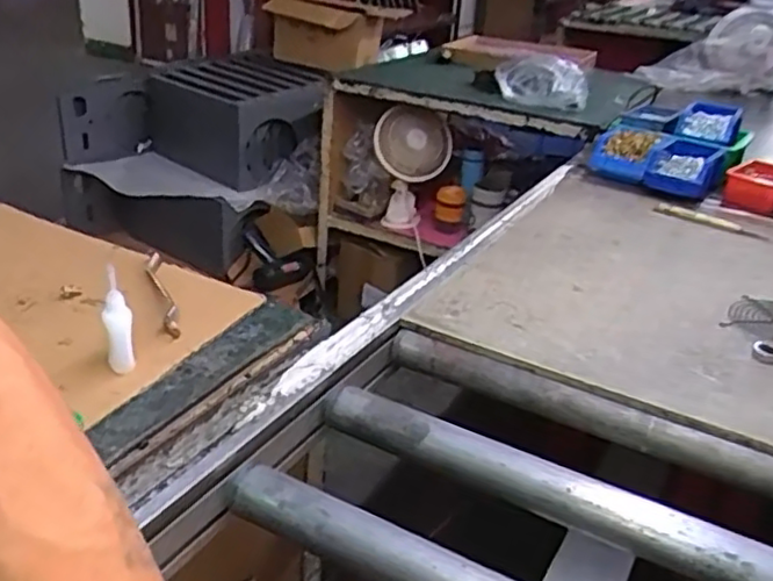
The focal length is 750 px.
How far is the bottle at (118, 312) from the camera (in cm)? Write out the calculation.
Endpoints: (112, 264), (119, 374)
Real size: about 10.5 cm
Size in the image = sqrt((119 - 112)^2 + (374 - 264)^2) = 110 px
Depth = focal length * real size / size in the image = 750 * 10.5 / 110 = 71.6 cm
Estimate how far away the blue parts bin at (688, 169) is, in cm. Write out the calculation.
Endpoints: (649, 158), (720, 177)
Real size: about 12.9 cm
Size in the image = sqrt((720 - 649)^2 + (177 - 158)^2) = 73 px
Depth = focal length * real size / size in the image = 750 * 12.9 / 73 = 132.5 cm
